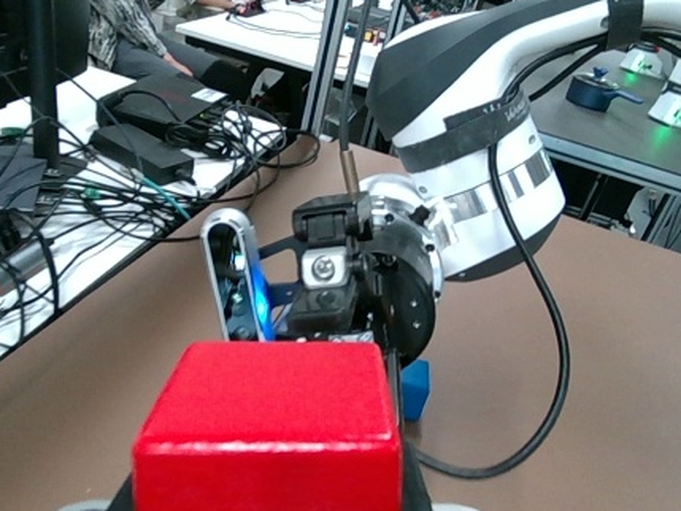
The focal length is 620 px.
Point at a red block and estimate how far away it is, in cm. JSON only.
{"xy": [270, 451], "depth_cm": 11.2}
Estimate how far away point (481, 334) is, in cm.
88.7
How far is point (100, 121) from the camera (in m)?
1.203
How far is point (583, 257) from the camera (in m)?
1.178
